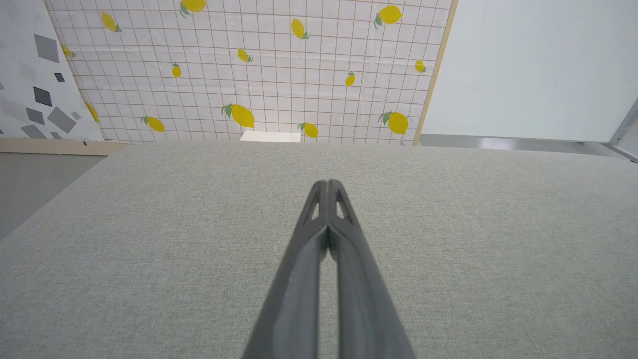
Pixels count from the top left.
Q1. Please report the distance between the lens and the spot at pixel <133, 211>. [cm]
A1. The depth is 28.7 cm.

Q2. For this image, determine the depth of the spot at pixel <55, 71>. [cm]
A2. 81.3 cm.

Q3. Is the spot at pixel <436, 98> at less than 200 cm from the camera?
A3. yes

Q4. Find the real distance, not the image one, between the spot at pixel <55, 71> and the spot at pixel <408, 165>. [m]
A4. Roughly 1.204 m.

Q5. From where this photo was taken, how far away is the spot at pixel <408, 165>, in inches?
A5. Somewhere near 15.3 in.

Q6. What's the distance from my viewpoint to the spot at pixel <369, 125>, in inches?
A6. Depth: 37.9 in.

